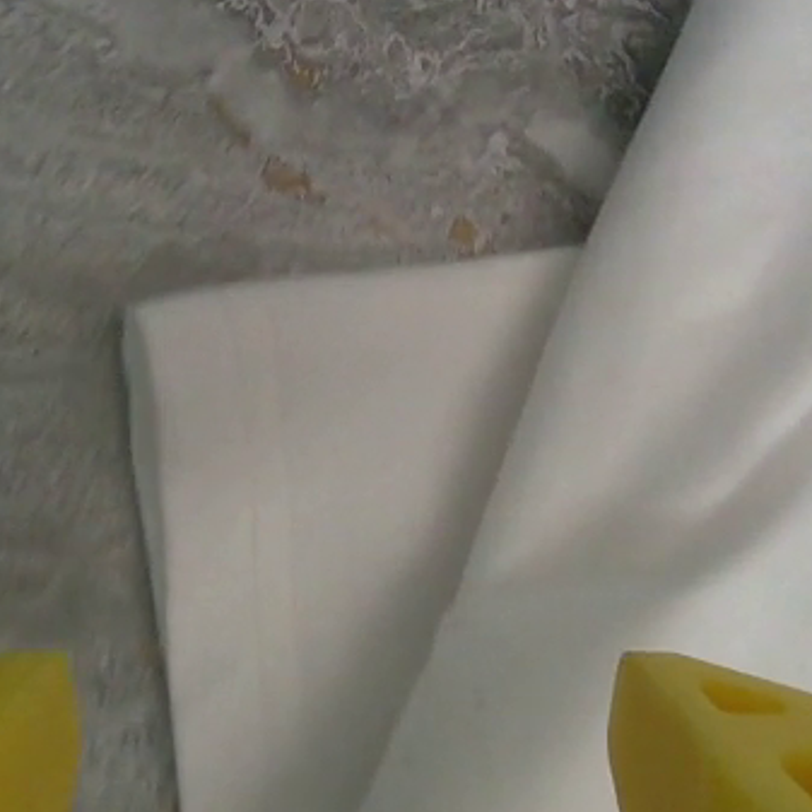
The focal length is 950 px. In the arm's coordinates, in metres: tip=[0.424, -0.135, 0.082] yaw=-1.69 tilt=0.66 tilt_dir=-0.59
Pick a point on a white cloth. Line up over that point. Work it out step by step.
White cloth: pixel (796, 463)
Spot straight below the gripper: (214, 618)
Gap right in the image ≈ 0.100 m
Gap up in the image ≈ 0.025 m
Image right, in the arm's axes = (cos(yaw), sin(yaw)) = (cos(-1.69), sin(-1.69)) = (-0.119, -0.993)
Image up, in the arm's axes = (-sin(yaw), cos(yaw)) = (0.993, -0.119)
Move = gap right × image right + gap up × image up = 0.100 × (-0.119, -0.993) + 0.025 × (0.993, -0.119) = (0.013, -0.102) m
Goal = tip + move = (0.424, -0.135) + (0.013, -0.102) = (0.437, -0.237) m
Length of the move = √(0.013² + (-0.102)²) = 0.103 m
Lined up already (within 0.02 m)? 0.103 ≥ 0.02, so no
